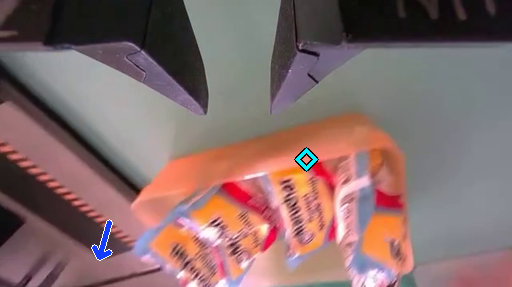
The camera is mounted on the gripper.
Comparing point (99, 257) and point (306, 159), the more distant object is point (99, 257).
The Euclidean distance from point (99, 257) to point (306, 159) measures 263.5cm.
